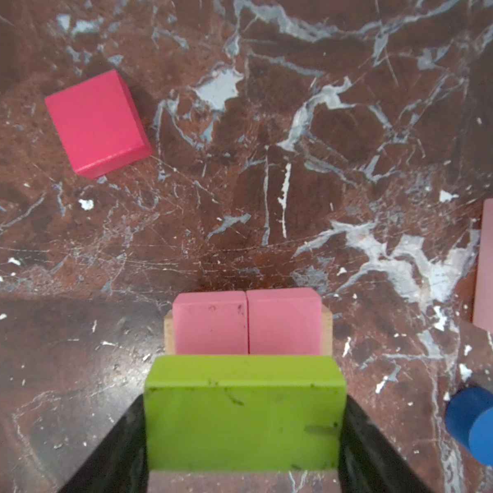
- Would moving the red cube seen at (93,111) a bit to the right, as the camera sees it, bring it sideways closer to the gripped lime-green bar?
- yes
- Putting the gripped lime-green bar and the red cube seen at (93,111) in a lunchbox without changing their sideways order in the image, on which side does the red cube seen at (93,111) end up: left or right?
- left
